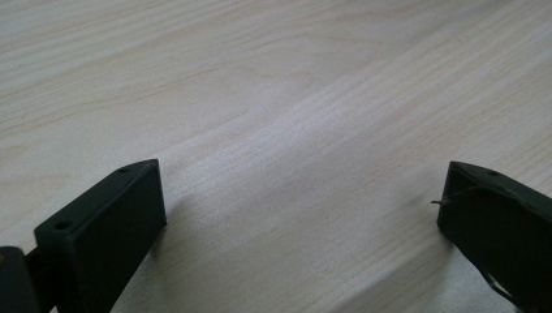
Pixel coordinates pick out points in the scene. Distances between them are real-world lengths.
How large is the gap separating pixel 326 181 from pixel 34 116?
12.5 centimetres

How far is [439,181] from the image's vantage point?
0.355ft

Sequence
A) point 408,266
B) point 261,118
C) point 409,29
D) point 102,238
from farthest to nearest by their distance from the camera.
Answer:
point 409,29 > point 261,118 > point 408,266 > point 102,238

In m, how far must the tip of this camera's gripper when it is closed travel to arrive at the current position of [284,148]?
0.013

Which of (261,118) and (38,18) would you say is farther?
(38,18)

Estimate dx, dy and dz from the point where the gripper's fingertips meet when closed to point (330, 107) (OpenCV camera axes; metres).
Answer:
(0.014, -0.029, 0.008)

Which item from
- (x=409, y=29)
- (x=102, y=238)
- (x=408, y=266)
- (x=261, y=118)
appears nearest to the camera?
(x=102, y=238)

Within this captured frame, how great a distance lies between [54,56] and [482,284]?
0.200 meters

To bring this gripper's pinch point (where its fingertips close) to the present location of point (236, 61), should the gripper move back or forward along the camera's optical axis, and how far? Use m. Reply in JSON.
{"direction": "forward", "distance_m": 0.019}

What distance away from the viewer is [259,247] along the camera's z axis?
0.322ft

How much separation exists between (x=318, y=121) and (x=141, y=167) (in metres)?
0.070

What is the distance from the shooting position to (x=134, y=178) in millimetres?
74

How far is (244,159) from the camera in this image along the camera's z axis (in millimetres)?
112

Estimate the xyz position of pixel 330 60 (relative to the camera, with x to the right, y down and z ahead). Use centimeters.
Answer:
(2.5, -4.5, 13.3)

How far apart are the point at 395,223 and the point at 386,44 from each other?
87 mm

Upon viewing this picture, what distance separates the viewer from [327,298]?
0.092 meters

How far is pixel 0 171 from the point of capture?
0.357 feet

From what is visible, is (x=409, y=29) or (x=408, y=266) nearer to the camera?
(x=408, y=266)

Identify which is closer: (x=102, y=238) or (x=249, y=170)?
(x=102, y=238)

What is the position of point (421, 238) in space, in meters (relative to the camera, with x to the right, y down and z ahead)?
(0.051, 0.029, 0.099)

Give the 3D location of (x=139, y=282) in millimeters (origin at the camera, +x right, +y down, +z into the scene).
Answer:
(-45, 42, 93)

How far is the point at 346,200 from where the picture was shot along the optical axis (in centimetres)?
10.5

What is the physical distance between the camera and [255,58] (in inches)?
5.25

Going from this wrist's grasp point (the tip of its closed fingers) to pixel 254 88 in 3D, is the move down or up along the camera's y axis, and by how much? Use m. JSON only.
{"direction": "up", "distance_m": 0.038}

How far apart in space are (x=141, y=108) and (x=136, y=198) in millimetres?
61

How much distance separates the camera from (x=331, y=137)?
4.55 inches

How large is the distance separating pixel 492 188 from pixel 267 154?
72 millimetres
